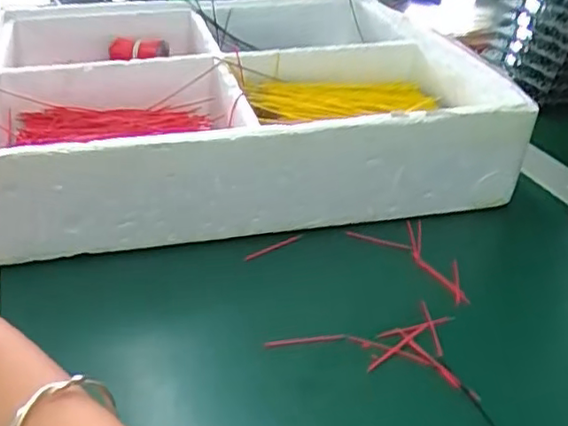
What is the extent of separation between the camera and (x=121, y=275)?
15.96 inches

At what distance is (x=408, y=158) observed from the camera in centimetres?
40.9

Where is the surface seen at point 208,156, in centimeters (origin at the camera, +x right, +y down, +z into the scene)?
(-4.5, -3.4, 37.0)

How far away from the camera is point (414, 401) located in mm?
314

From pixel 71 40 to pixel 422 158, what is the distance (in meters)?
0.43

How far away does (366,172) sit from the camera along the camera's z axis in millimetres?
406

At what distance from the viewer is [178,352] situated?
0.36 metres

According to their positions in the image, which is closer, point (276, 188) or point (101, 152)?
point (101, 152)

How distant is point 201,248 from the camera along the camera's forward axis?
1.351 feet

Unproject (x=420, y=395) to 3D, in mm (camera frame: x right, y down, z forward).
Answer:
(67, 91, 317)

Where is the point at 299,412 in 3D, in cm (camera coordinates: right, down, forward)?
(0.8, 9.7, 30.4)

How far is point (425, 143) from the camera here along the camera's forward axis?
1.338 feet

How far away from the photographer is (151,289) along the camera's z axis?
401mm

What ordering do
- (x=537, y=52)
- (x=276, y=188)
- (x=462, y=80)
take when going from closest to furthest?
(x=276, y=188) < (x=462, y=80) < (x=537, y=52)

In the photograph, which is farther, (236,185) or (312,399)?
(236,185)

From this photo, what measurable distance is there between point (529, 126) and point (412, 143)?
83mm

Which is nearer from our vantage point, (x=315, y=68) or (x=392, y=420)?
(x=392, y=420)

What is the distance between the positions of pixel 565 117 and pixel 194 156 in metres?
0.44

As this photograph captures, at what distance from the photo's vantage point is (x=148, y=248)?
407 millimetres

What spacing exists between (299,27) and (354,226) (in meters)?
0.34

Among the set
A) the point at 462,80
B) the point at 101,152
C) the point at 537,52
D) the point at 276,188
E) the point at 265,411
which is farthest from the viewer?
the point at 537,52

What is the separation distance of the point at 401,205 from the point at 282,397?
6.89 inches

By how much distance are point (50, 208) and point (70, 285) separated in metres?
0.06
